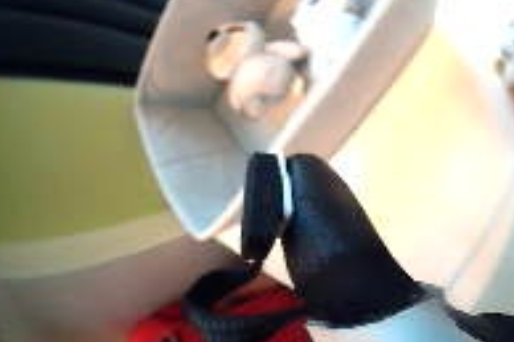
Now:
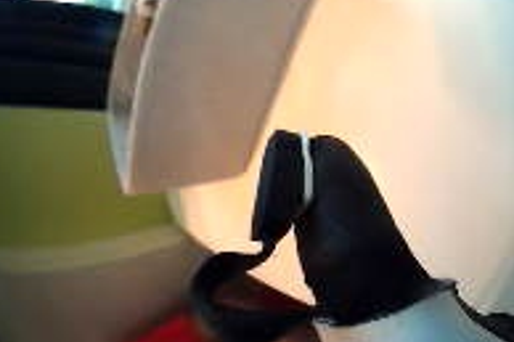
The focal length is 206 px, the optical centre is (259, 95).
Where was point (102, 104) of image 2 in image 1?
[126, 68]
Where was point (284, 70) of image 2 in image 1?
[370, 117]
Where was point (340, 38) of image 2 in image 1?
[430, 111]
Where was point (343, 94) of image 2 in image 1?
[415, 160]
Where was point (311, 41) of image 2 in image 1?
[403, 100]
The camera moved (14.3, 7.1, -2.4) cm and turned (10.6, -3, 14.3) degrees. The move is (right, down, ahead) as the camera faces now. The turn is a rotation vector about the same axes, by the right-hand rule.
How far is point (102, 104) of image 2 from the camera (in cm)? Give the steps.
In image 1: (126, 68)
Lens distortion: too large to triangulate
Estimated depth ≈ 48.5 cm
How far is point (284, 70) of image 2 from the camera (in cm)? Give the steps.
In image 1: (370, 117)
Lens distortion: too large to triangulate
Estimated depth ≈ 27.4 cm
